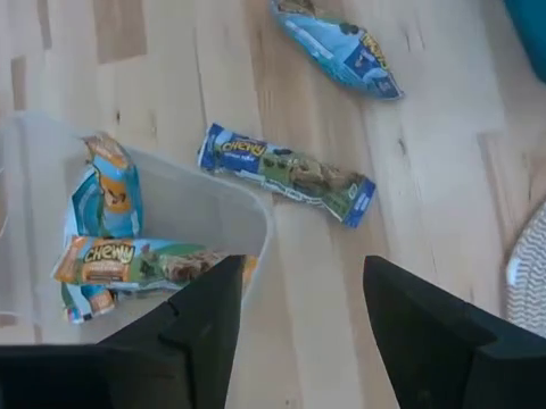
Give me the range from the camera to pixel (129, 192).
The camera is 223 millimetres from pixel (129, 192).

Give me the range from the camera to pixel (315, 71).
The camera is 290 millimetres from pixel (315, 71).

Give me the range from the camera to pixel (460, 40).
The camera is 275 millimetres from pixel (460, 40).

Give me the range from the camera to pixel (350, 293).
The camera is 274 millimetres from pixel (350, 293).

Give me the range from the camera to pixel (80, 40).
The camera is 325 millimetres from pixel (80, 40).

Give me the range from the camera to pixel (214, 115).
The camera is 300 millimetres from pixel (214, 115).

